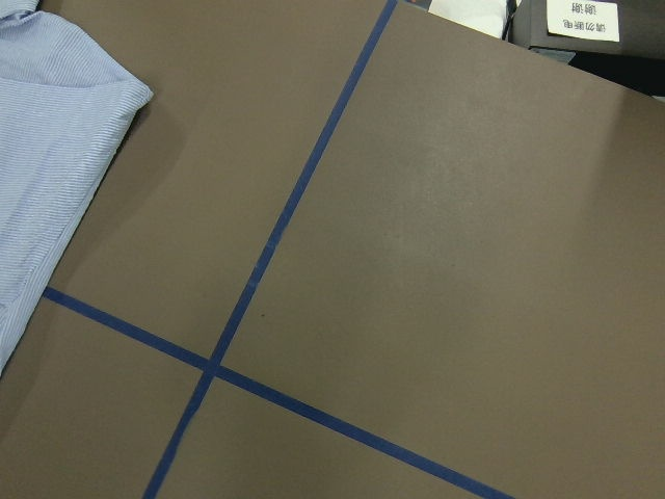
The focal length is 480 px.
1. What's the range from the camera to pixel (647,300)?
425 mm.
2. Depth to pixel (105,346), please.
407 mm.
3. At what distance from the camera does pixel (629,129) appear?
462 mm.
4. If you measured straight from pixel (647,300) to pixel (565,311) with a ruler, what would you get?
76 mm.
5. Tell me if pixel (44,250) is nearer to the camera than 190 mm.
No.
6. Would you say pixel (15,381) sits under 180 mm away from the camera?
No.
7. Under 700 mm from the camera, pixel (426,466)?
Yes.
